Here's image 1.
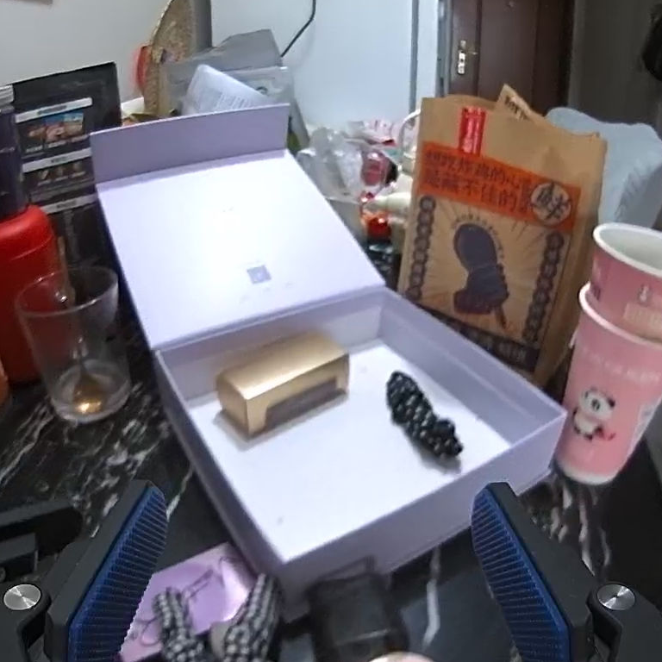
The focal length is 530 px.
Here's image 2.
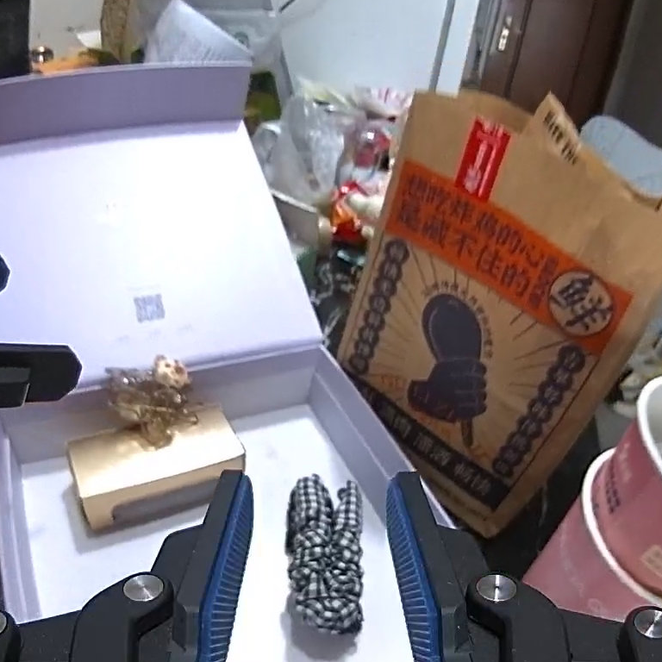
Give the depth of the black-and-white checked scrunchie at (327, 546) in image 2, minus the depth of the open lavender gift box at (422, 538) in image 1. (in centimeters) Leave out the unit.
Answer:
-4.8
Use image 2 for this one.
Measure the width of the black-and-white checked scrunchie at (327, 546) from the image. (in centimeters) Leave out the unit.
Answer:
3.7
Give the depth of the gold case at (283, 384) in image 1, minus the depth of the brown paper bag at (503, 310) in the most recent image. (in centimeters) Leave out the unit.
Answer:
13.8
